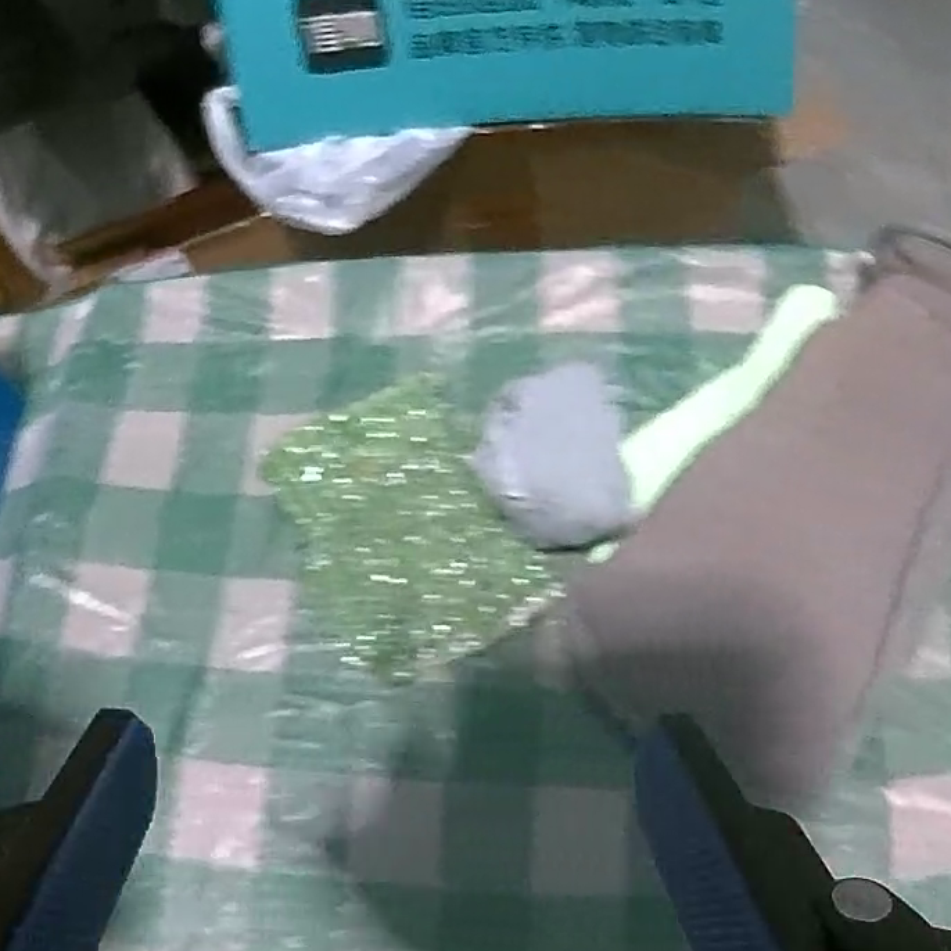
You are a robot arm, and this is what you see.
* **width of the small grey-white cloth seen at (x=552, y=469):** 1.9 in.
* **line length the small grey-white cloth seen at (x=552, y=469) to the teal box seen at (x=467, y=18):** 12.4 in.
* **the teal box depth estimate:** 17.0 in.
